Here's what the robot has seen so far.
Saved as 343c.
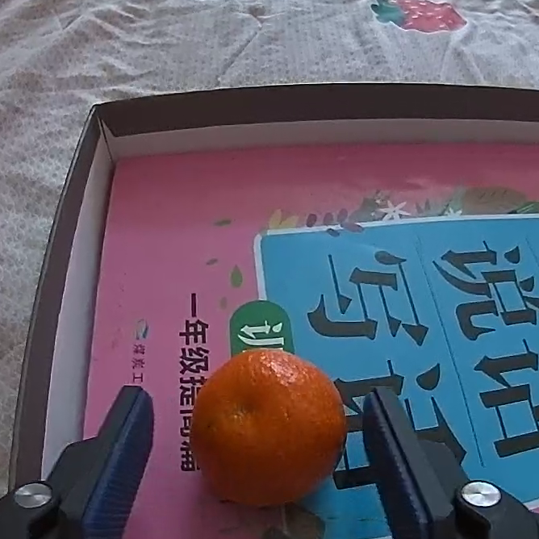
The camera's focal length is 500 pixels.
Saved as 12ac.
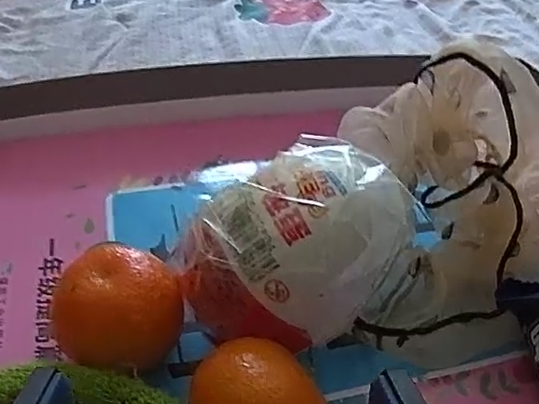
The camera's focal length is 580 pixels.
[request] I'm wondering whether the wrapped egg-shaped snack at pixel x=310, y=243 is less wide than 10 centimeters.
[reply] Yes.
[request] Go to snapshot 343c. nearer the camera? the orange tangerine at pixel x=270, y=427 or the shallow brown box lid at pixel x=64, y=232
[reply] The orange tangerine is closer.
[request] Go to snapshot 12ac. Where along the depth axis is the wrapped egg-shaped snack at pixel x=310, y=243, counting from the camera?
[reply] It's about 14.1 centimeters away.
